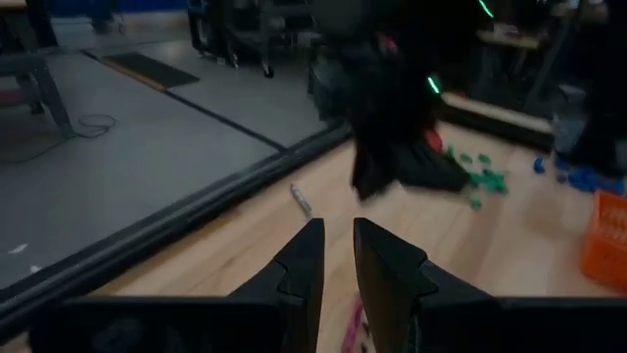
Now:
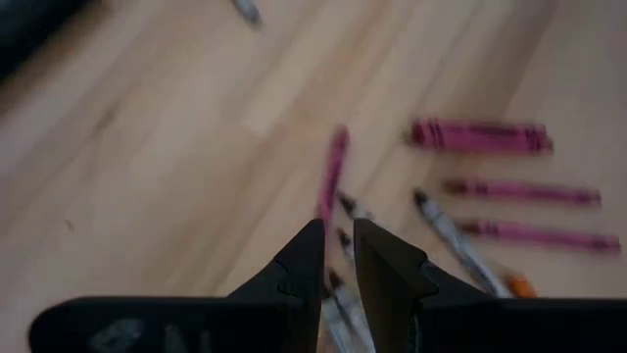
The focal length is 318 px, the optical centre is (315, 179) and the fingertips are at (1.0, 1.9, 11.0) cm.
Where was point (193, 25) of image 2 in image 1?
[283, 221]
